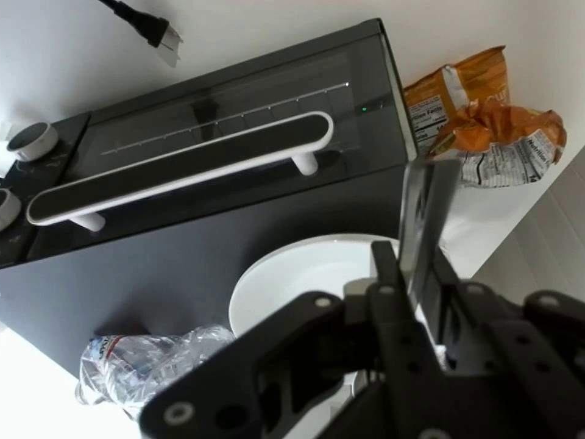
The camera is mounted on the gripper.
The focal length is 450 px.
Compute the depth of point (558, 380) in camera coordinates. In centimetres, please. Approx. 8.0 centimeters.
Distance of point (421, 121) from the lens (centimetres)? Approx. 45.1 centimeters.
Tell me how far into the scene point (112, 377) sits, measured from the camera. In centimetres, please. Approx. 36.5 centimeters.
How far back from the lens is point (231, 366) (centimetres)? Approx. 9.6 centimeters.
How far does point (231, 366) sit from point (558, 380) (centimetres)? Approx. 6.5 centimeters.
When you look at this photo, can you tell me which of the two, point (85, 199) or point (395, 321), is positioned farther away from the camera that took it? Point (85, 199).
